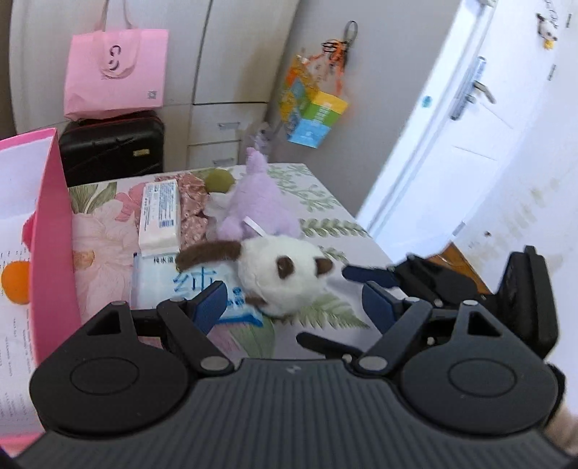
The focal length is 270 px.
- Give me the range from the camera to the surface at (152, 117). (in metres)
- 0.722 metres
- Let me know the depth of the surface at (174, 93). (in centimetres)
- 83.1 centimetres
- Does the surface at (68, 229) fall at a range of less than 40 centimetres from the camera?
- yes
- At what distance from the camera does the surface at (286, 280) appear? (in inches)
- 8.6 inches
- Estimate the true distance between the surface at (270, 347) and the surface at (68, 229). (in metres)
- 0.248 metres
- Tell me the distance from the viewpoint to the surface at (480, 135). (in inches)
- 30.4 inches
